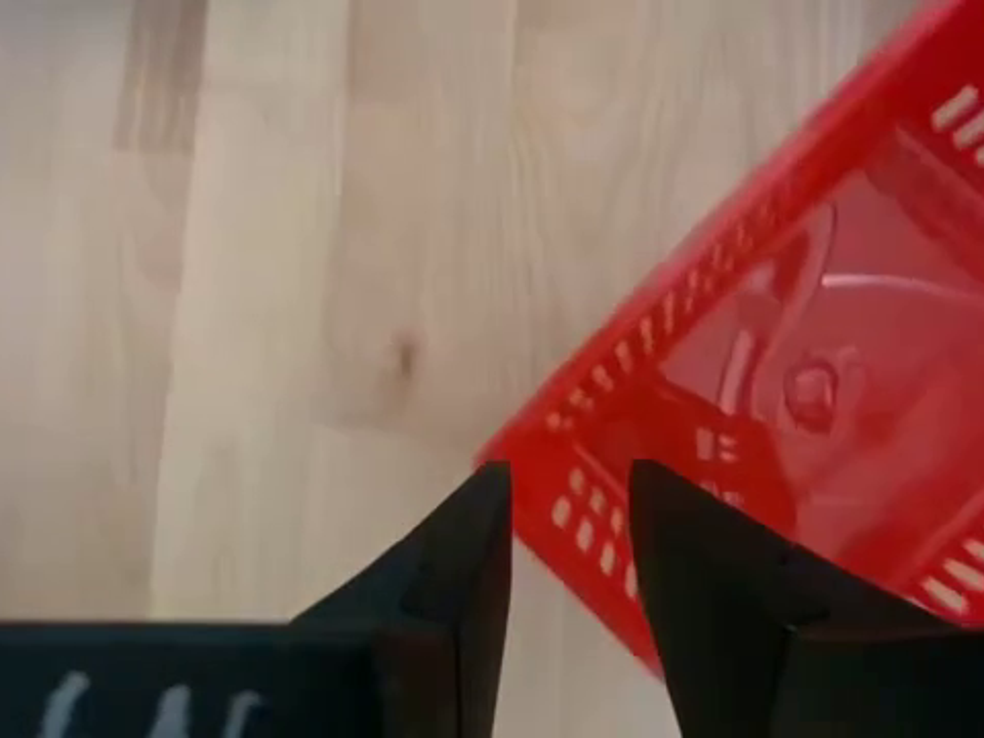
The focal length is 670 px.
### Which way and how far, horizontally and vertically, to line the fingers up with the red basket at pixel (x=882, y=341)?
Right 0.085 meters, then up 0.004 meters.

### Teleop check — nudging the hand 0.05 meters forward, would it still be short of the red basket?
Yes.

